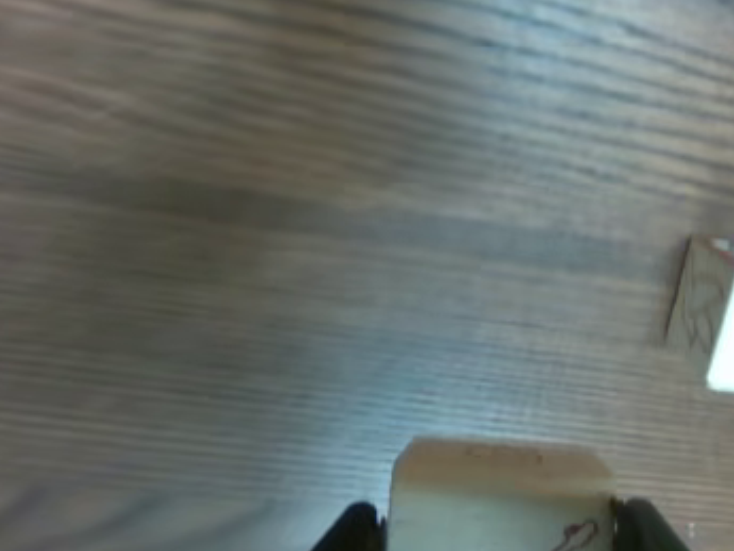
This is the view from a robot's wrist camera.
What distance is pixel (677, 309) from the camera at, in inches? 7.1 inches
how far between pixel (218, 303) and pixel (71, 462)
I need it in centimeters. 6.3 centimeters
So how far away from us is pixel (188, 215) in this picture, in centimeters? 18.0 centimeters
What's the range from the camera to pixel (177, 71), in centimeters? 16.9 centimeters
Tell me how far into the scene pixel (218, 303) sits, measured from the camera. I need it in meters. 0.187 meters
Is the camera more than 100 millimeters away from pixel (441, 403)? yes
